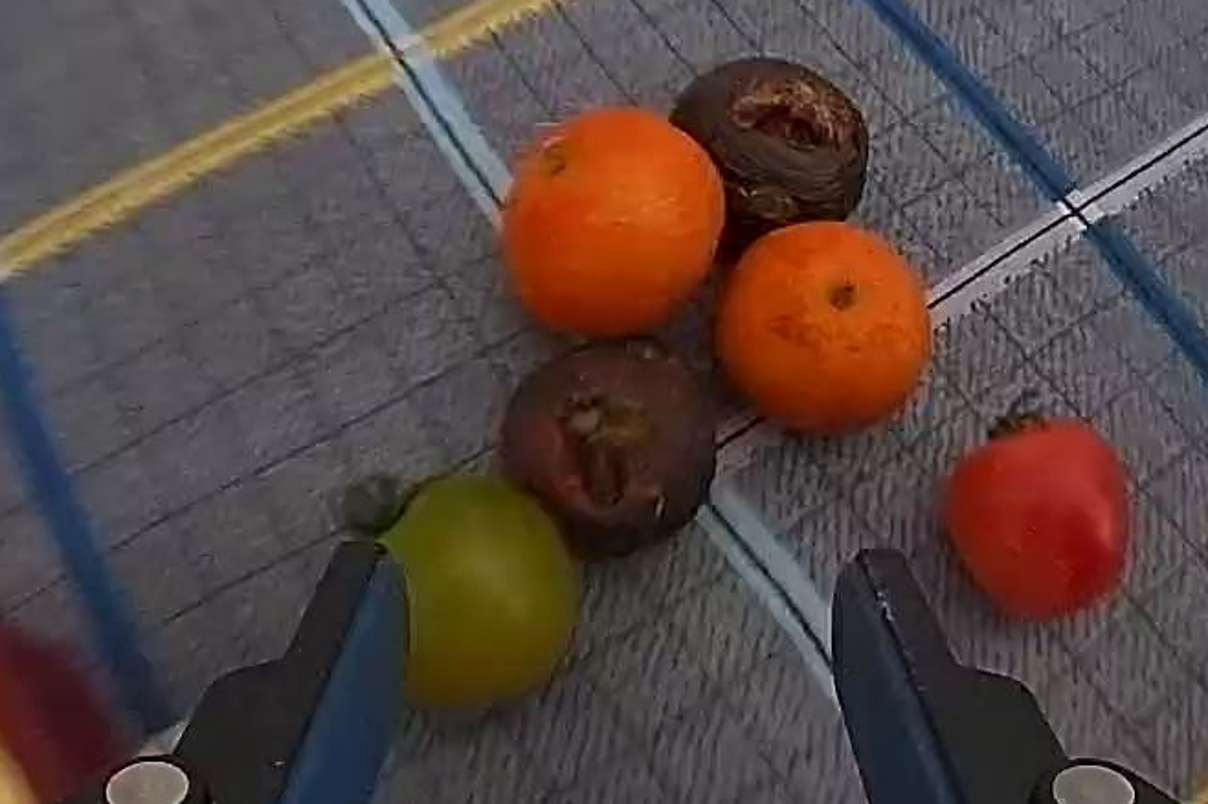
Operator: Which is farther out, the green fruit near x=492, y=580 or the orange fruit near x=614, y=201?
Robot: The orange fruit is more distant.
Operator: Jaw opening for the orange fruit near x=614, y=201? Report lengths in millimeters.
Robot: I'd say 37 mm.
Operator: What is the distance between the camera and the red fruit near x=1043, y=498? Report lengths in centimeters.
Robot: The camera is 16.9 cm from the red fruit near x=1043, y=498.
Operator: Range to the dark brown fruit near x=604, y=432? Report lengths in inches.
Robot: Around 7.0 in.
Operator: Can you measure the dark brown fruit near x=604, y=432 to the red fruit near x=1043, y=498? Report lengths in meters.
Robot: About 0.072 m apart.
